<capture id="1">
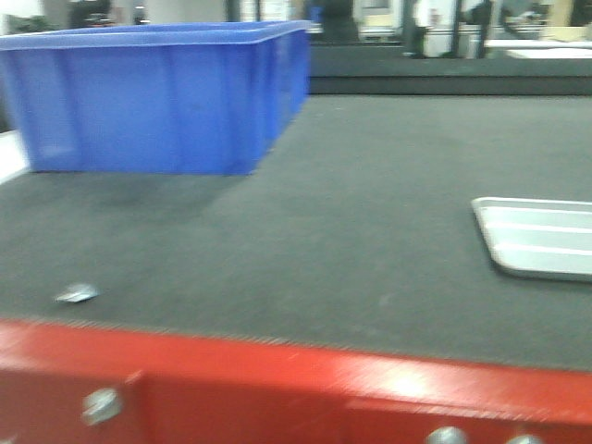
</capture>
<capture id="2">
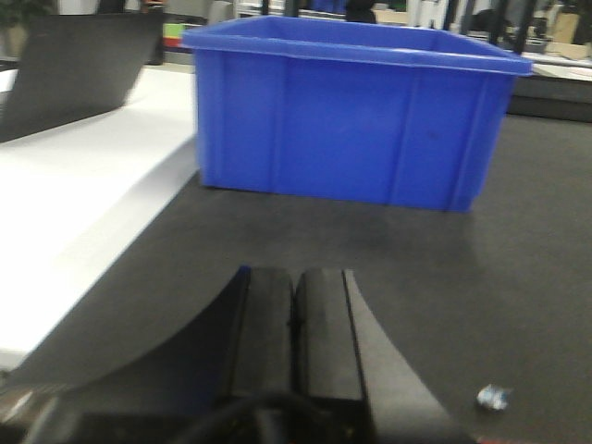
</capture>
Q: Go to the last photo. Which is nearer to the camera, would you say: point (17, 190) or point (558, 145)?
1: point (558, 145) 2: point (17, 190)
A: 2
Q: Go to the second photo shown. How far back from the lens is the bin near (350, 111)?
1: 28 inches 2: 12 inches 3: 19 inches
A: 3
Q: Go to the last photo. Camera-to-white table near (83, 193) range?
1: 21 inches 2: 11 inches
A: 1
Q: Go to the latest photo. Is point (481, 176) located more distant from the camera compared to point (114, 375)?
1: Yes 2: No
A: 1
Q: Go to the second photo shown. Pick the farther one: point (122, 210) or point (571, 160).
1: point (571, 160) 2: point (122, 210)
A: 1
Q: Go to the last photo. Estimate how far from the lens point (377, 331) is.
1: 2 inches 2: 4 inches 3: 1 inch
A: 2
